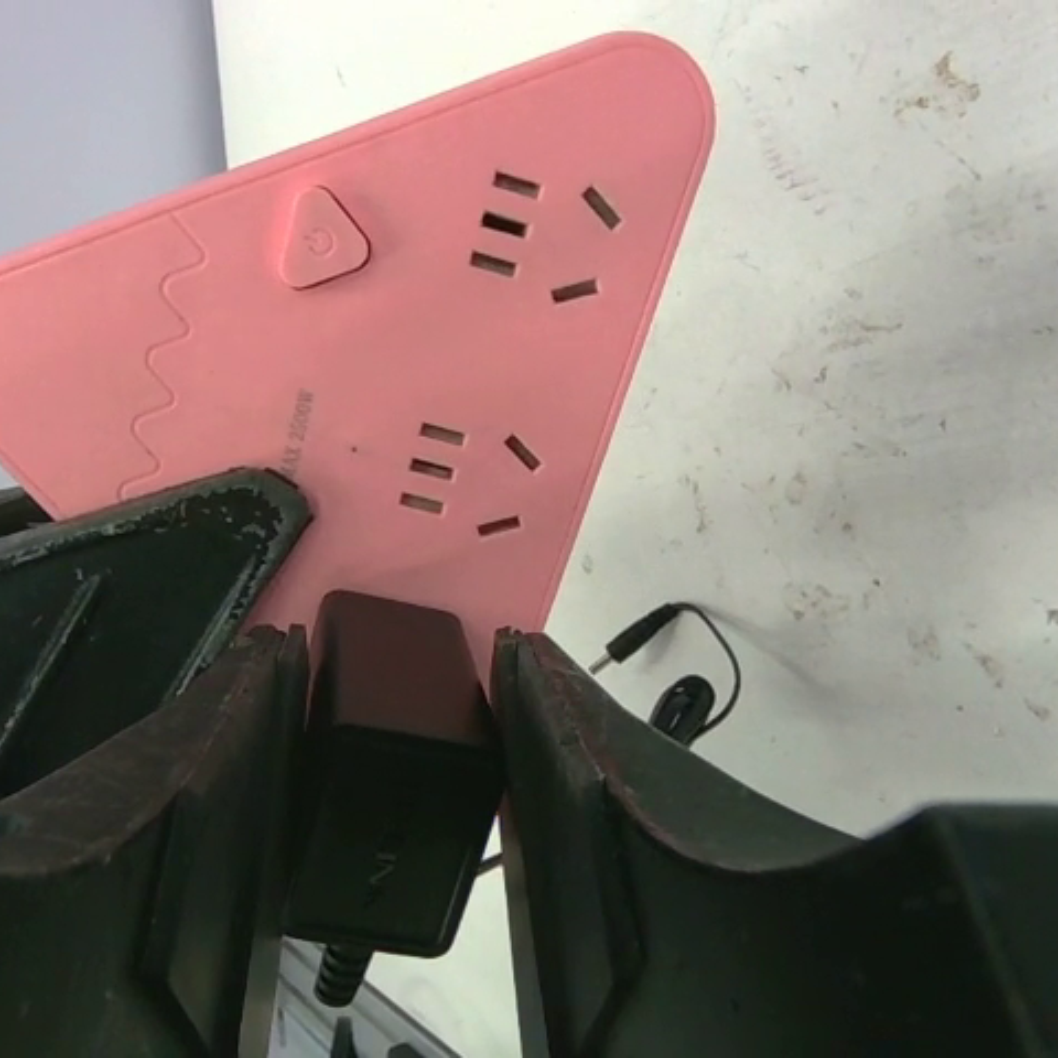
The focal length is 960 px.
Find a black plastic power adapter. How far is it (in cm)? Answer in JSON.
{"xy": [402, 750], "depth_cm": 12.3}
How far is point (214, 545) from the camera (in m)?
0.161
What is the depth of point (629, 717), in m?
0.103
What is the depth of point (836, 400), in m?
0.261
